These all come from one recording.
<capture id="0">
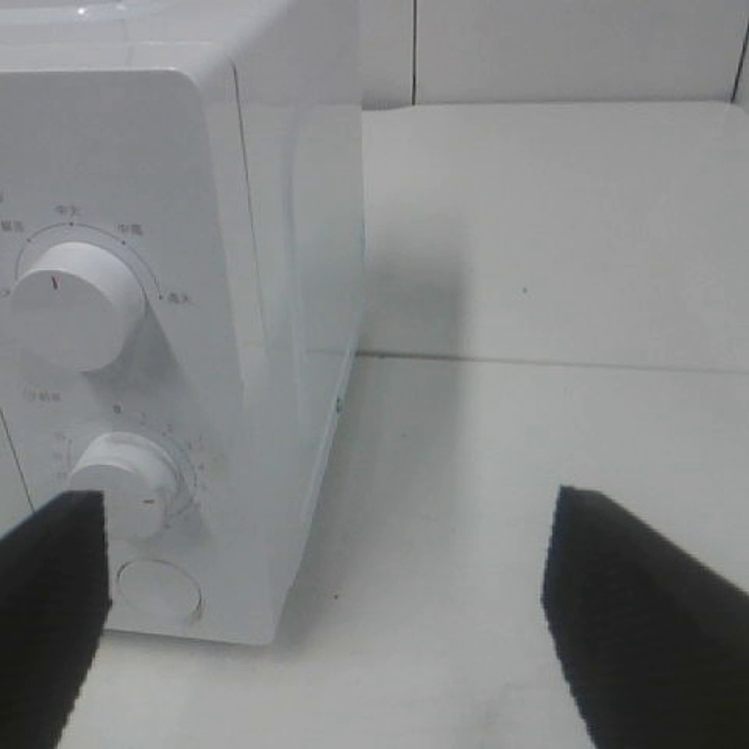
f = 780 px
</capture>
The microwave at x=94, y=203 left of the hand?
Yes

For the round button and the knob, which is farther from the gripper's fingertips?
The round button

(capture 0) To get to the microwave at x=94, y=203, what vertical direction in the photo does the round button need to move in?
Up

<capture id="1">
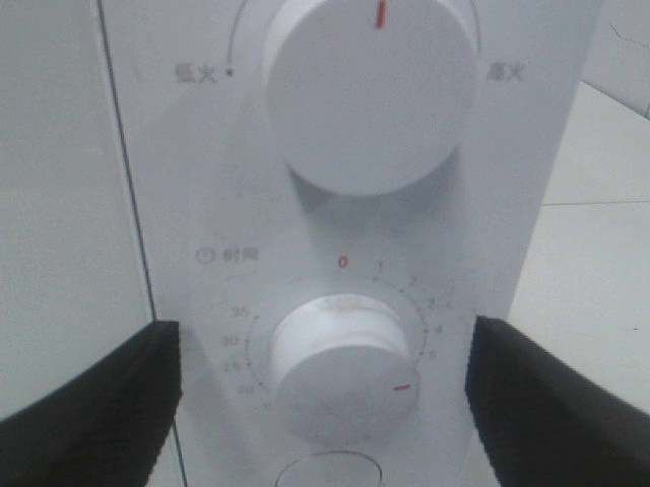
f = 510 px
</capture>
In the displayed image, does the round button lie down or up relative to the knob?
Down

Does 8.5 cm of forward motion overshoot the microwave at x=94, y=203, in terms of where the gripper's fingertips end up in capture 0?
No

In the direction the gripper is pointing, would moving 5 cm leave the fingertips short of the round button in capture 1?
No

